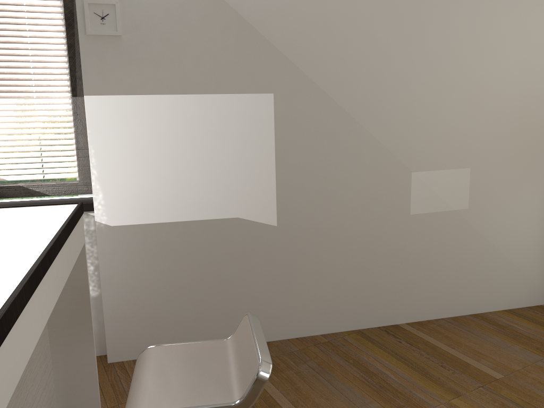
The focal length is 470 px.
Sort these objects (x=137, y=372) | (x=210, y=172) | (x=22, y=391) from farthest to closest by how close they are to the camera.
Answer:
(x=210, y=172) → (x=22, y=391) → (x=137, y=372)

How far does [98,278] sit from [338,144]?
5.74ft

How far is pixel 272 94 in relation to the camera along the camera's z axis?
9.50 feet

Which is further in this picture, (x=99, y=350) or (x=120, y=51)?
(x=99, y=350)

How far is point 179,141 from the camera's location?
281 cm

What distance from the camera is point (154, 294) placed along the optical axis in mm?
2953

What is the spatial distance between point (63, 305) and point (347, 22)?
2.29 meters

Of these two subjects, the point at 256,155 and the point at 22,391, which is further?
the point at 256,155

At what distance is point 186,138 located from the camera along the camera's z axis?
2.82 m

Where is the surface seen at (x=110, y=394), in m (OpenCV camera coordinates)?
(-0.91, 1.07, 2.64)

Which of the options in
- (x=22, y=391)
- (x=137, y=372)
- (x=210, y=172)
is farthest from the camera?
(x=210, y=172)

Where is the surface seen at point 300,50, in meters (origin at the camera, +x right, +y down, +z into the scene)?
(0.18, -0.94, 2.89)

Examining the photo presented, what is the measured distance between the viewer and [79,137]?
2918mm

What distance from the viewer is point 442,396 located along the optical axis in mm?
2589

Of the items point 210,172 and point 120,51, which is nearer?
point 120,51

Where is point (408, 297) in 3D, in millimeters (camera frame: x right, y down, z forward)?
(996, 679, 3429)

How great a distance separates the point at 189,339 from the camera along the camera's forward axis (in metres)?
3.07

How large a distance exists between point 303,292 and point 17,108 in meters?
2.14

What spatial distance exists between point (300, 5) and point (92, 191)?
1.66 meters

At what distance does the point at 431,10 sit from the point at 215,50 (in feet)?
4.71

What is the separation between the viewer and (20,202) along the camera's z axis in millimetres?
2859

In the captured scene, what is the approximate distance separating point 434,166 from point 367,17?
1.10 m

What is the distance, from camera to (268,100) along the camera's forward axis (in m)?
2.90
